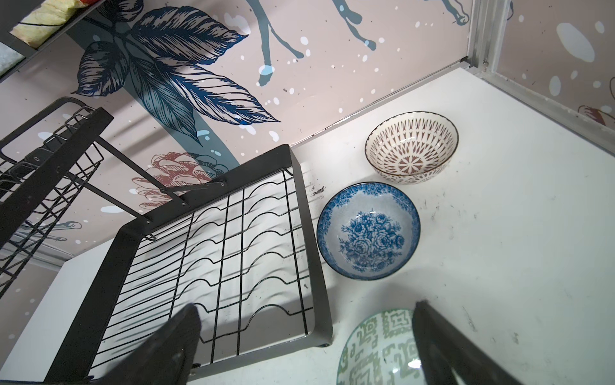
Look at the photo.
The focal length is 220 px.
### Could you check which is nearer to the camera, the point at <118, 295> or the grey-green bowl near <375, 347>?
grey-green bowl near <375, 347>

### Could you check which is nearer to the camera, the point at <422, 80> or the point at <232, 32>?
point at <232, 32>

### Could you check which is nearer to the camera, the point at <249, 86> or the point at <182, 163>?
point at <249, 86>

